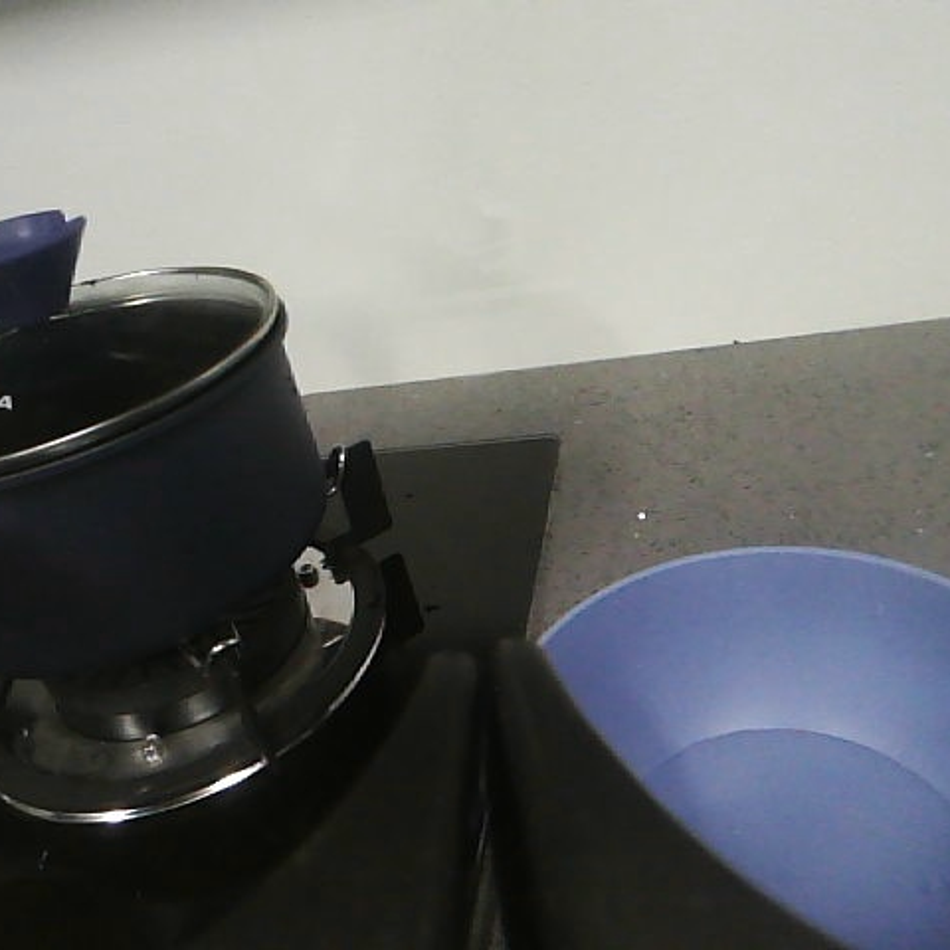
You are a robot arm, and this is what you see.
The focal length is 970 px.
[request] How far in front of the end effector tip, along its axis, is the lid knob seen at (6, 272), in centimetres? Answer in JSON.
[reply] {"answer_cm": 24.7}
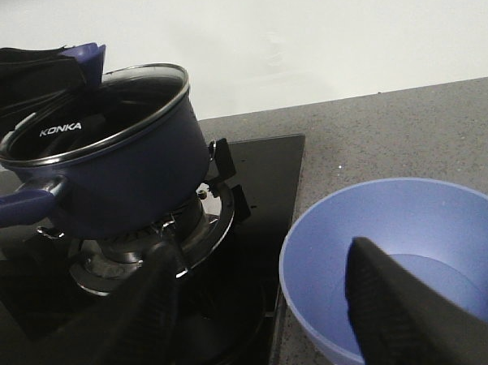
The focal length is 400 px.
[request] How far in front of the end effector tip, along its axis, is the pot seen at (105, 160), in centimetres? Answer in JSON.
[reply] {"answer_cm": 18.4}
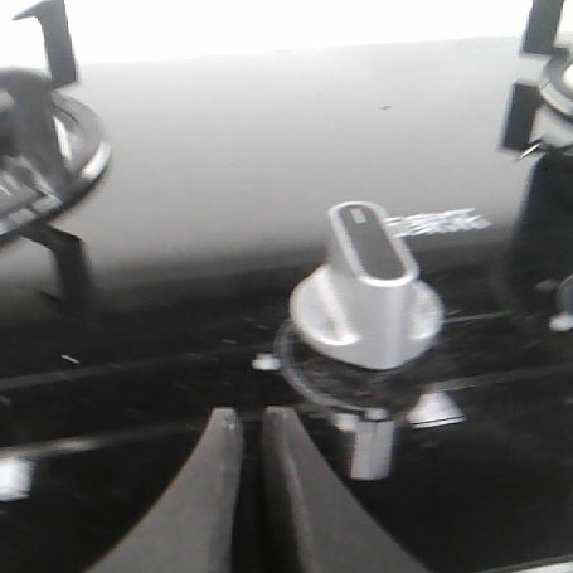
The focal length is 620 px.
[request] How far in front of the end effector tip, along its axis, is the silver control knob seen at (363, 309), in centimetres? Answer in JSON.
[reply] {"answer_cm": 5.4}
